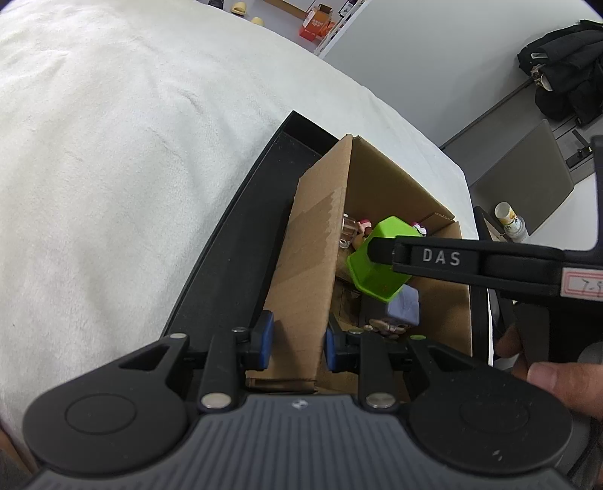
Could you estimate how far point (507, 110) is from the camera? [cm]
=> ~110.1 cm
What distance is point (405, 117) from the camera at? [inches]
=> ~57.4 in
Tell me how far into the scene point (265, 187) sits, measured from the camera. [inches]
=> ~10.9 in
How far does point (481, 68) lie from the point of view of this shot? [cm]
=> ~103.8 cm
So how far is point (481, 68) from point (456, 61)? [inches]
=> ~6.1 in
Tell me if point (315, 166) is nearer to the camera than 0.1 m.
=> no
